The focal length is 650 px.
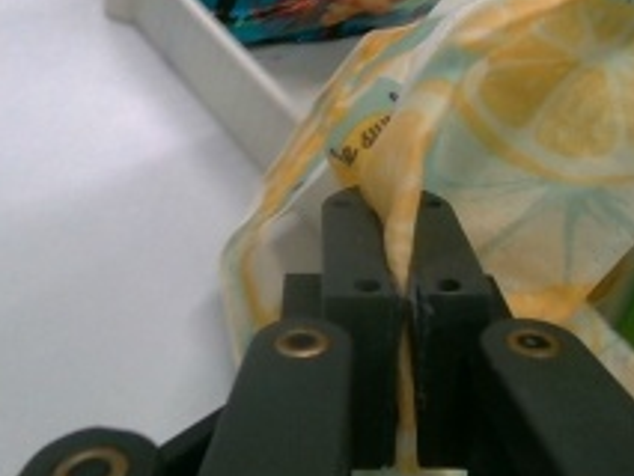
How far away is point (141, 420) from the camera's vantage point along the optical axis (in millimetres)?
167

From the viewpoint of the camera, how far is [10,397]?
0.159 m

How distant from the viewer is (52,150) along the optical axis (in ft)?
0.712

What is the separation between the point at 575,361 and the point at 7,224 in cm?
17.3

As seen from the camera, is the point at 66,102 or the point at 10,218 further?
the point at 66,102

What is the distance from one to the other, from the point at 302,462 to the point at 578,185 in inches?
2.89

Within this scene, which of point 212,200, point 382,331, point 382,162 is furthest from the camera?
point 212,200

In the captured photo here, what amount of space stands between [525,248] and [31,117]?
0.184 meters

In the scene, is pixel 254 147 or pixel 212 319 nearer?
pixel 212 319

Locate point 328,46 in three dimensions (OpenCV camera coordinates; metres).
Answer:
(0.006, -0.099, 0.327)

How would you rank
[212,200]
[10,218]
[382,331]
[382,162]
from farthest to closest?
[212,200] → [10,218] → [382,162] → [382,331]

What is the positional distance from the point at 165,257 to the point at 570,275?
0.437 ft

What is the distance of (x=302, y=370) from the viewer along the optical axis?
6.6 centimetres

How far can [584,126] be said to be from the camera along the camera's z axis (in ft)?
0.352

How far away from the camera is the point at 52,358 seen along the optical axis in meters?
0.169

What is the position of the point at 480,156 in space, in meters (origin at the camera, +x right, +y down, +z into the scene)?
(0.028, -0.014, 0.108)

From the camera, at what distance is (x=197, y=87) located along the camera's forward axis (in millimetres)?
259

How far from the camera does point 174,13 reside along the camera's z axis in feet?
0.830

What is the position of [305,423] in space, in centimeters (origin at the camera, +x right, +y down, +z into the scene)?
(-0.1, 1.6, 5.8)

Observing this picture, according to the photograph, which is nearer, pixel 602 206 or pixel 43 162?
pixel 602 206

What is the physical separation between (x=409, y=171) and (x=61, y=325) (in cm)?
12.1

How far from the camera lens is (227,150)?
247mm

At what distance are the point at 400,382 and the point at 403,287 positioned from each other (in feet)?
0.039
